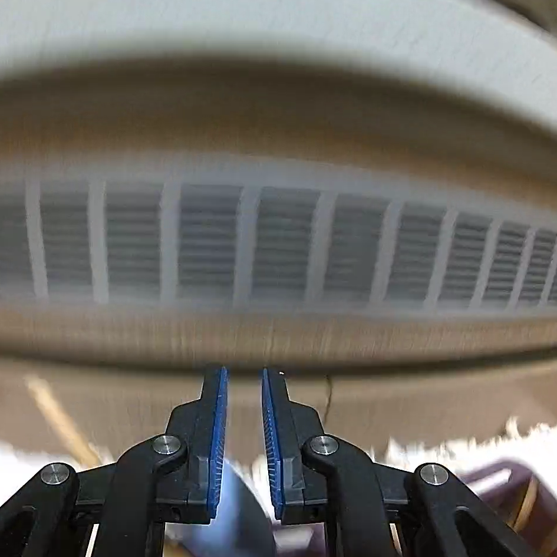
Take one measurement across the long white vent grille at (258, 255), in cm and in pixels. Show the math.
Actual size: about 6.6 cm
Opposite edges: (256, 310), (261, 184)
Size in pixels = sqrt((261 - 256)^2 + (310 - 184)^2) = 126 px
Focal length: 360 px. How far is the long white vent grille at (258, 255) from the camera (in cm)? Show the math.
Depth = focal length * actual size / size in pixels = 360 * 6.6 / 126 = 18.9 cm
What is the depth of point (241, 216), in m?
0.173
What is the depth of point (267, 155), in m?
0.163
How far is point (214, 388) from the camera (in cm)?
10.3
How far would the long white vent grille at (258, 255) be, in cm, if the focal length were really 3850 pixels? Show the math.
Depth = focal length * actual size / size in pixels = 3850 * 6.6 / 126 = 201.7 cm
